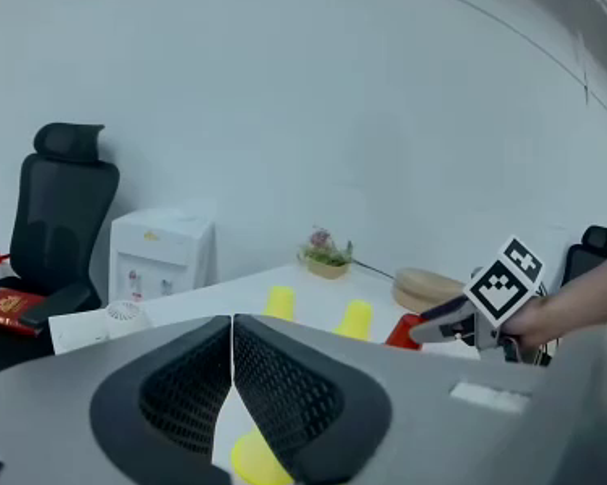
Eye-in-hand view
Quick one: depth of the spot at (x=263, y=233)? 100.9 cm.
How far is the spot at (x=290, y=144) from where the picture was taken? The depth is 92.7 cm.
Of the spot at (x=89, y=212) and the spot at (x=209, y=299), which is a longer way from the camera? Farther: the spot at (x=89, y=212)
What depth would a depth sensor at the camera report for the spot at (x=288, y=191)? Its depth is about 97.9 cm.
